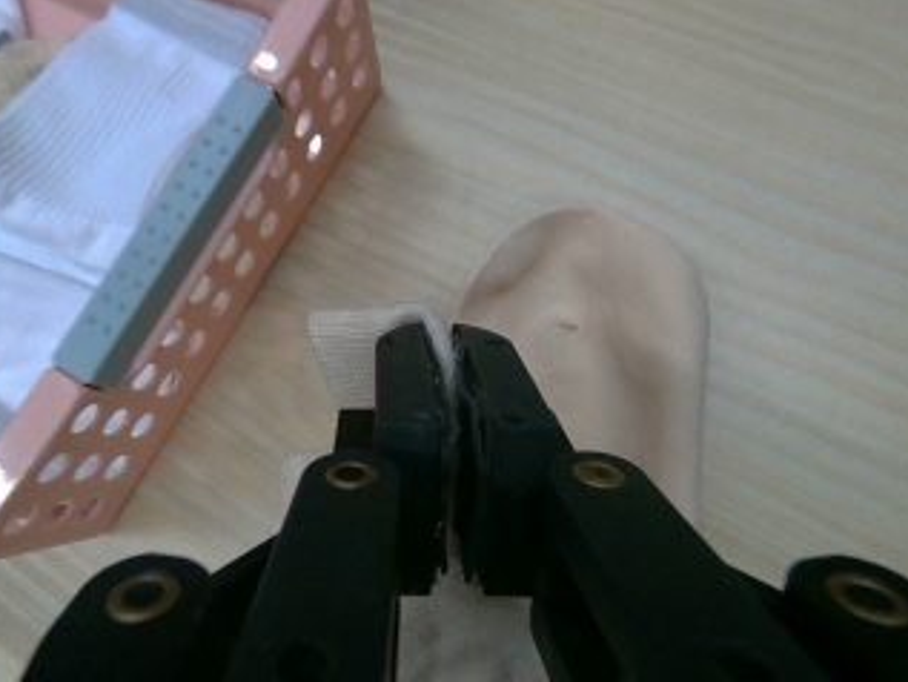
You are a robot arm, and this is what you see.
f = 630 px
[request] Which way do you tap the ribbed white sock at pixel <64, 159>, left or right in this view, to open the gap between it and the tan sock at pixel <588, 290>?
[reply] left
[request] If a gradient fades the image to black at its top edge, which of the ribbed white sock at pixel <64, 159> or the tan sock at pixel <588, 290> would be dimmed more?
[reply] the ribbed white sock
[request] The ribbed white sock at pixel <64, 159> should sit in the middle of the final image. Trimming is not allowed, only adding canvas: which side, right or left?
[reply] left
